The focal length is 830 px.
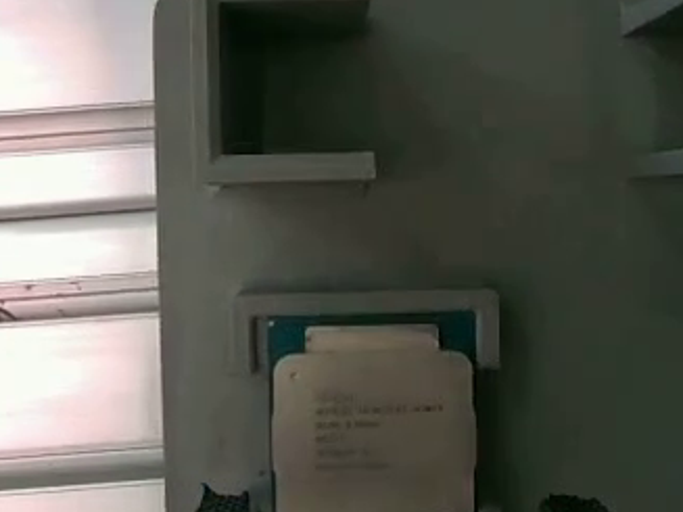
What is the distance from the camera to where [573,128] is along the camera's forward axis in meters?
0.188

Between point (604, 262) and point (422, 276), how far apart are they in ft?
0.139

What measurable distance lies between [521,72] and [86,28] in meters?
0.101

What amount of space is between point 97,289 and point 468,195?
0.090 meters

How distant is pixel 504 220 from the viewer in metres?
0.190

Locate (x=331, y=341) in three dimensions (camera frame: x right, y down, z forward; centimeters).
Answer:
(-0.2, 1.8, 17.8)

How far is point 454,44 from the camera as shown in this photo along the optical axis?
0.186m

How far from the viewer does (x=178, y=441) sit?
7.58 inches

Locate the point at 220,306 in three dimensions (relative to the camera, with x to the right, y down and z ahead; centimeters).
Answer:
(-2.8, 1.1, 19.0)

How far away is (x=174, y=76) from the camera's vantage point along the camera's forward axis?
18.6cm

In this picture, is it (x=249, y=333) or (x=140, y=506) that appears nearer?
(x=249, y=333)

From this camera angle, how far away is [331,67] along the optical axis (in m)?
0.186

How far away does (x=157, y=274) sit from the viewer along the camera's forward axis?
0.643ft

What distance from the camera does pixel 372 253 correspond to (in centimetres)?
19.0

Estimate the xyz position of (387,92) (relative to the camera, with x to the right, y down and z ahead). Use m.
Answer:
(0.010, -0.037, 0.187)

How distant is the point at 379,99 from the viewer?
0.187 m

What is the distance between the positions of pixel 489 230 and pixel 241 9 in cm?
7.5

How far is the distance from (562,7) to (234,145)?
84 millimetres

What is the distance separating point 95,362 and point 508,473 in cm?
10.0
